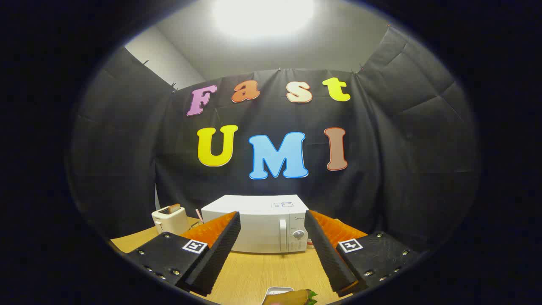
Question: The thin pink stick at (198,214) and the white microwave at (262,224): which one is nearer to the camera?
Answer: The white microwave.

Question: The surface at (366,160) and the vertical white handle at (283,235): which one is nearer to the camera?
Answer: The vertical white handle at (283,235).

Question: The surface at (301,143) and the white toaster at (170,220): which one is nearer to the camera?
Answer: The white toaster at (170,220).

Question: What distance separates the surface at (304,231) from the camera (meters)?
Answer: 0.411 meters.

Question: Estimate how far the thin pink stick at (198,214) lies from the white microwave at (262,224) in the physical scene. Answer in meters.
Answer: 0.434 meters.

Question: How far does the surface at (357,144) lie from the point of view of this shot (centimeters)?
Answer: 78.3 centimeters.

